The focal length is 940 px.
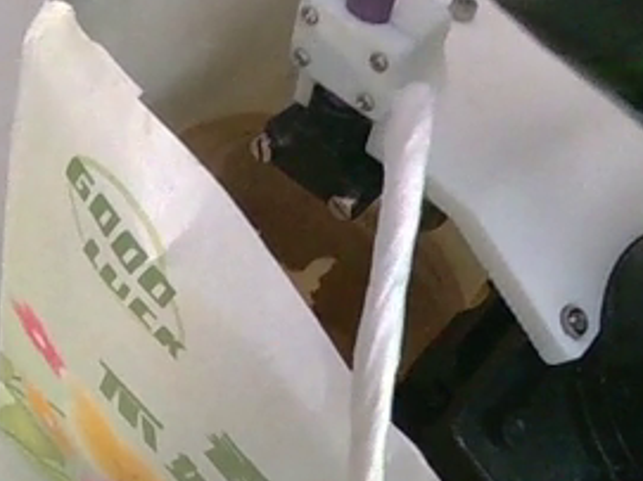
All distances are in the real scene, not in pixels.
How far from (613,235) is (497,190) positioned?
2.8cm

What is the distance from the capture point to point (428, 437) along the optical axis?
179 mm

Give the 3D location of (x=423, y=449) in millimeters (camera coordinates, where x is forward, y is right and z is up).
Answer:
(181, 20, -41)

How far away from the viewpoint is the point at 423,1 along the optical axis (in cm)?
16.0

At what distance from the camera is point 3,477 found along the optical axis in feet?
1.147

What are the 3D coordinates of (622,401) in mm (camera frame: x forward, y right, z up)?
(163, 53, -29)

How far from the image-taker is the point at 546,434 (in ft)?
0.533

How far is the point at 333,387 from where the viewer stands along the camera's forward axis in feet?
0.458

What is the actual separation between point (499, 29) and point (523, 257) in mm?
46

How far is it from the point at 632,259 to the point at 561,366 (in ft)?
0.078

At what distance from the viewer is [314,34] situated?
160 millimetres

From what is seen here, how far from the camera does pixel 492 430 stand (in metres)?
0.158

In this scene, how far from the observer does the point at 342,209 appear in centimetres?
18.1

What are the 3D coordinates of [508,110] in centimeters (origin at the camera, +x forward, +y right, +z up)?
(17.1, 3.4, 2.4)

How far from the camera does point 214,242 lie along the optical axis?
0.454 ft

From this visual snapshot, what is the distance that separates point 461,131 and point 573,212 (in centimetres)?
2.7
